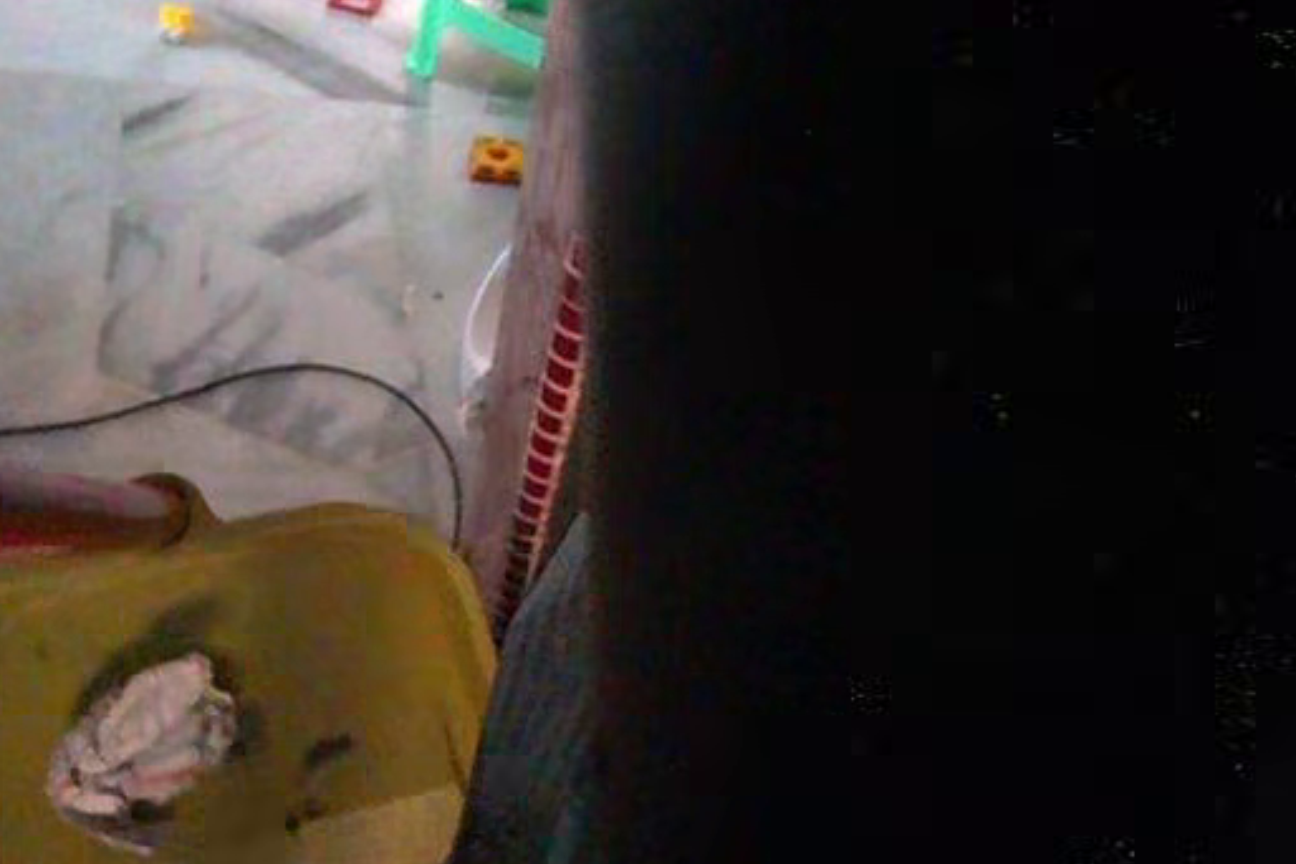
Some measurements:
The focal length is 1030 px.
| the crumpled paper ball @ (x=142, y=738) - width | 2.9 in |
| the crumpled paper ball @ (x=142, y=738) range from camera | 22.8 in |
